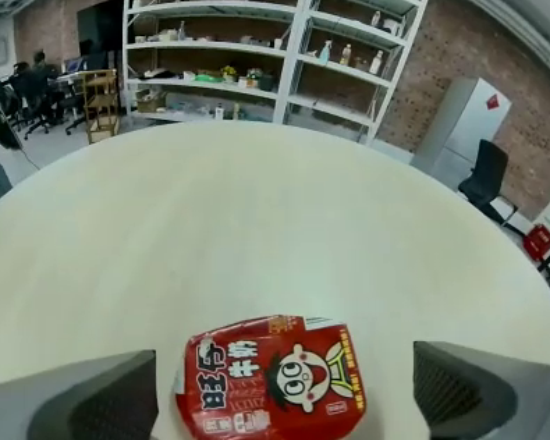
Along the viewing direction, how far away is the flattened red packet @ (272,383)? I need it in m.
Around 0.084 m.
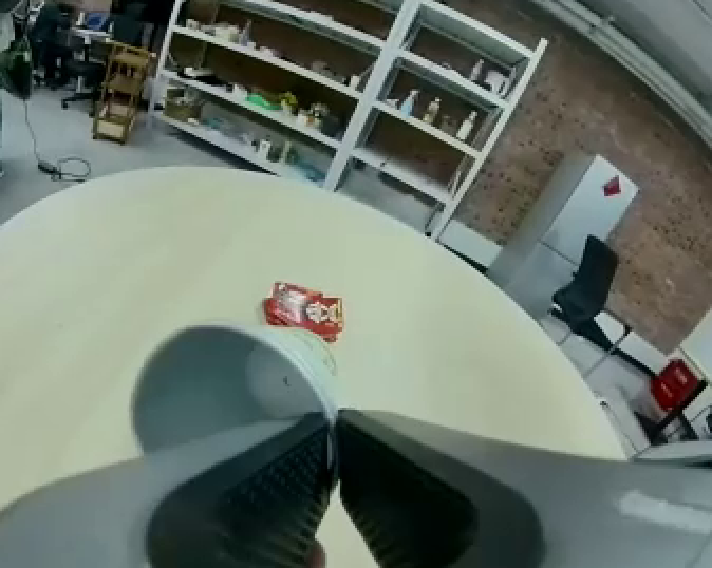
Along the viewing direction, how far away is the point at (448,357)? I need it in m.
Around 0.462 m.
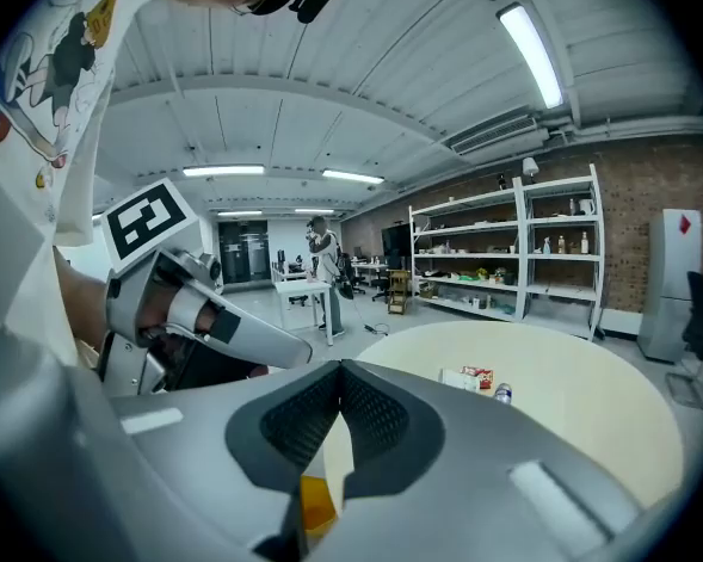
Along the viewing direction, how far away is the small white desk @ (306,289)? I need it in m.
Around 1.956 m.
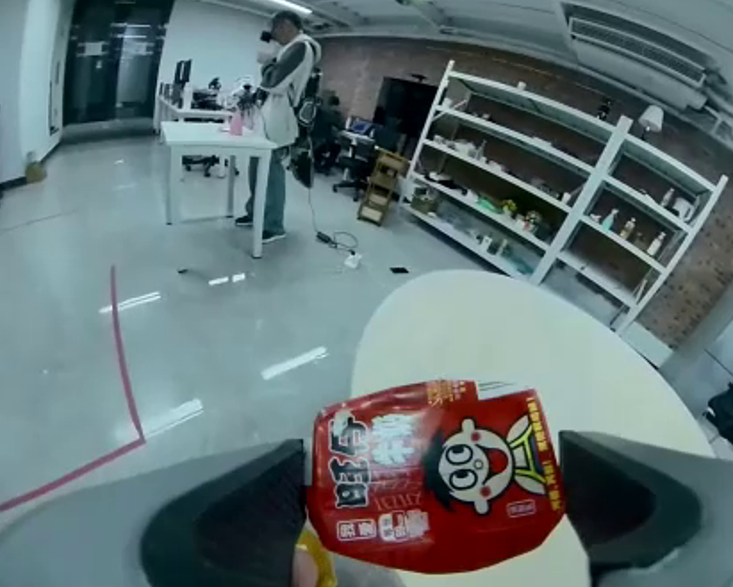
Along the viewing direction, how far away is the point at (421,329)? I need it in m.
Around 0.480 m.
